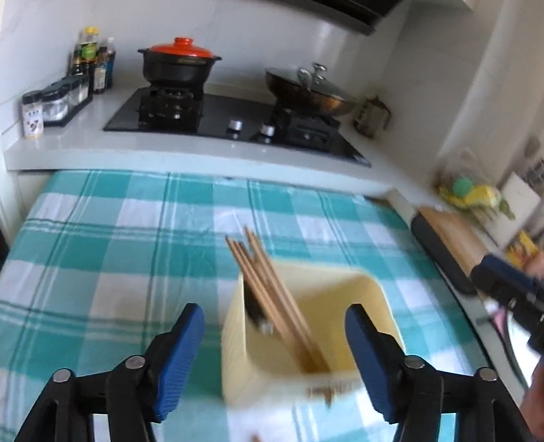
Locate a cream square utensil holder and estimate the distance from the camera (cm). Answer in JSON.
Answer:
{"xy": [271, 383], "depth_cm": 17.4}

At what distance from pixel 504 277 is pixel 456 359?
0.34 m

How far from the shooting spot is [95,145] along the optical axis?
0.47 metres

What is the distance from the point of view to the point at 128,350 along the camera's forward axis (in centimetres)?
25.8

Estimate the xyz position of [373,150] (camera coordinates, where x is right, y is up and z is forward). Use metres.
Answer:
(0.386, 0.274, 0.960)

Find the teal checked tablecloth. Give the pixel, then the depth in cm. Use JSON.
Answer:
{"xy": [100, 265], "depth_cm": 33.4}

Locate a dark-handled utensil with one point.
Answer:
[255,306]

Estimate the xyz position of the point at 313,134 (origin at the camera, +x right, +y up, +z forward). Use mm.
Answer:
(130, 277, 824)

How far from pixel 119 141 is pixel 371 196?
0.66 metres

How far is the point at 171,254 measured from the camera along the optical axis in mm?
393

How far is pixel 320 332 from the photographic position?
0.33m

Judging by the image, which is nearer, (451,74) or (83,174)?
(83,174)

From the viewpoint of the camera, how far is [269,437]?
227 millimetres

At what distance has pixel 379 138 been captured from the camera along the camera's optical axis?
1094 millimetres

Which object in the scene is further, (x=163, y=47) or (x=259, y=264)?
(x=163, y=47)

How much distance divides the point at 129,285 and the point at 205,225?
0.582 feet

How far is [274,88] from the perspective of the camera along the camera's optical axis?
0.76 metres

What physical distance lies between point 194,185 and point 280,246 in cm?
22.1

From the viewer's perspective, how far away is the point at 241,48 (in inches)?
35.00

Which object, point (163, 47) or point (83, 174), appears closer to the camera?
point (83, 174)
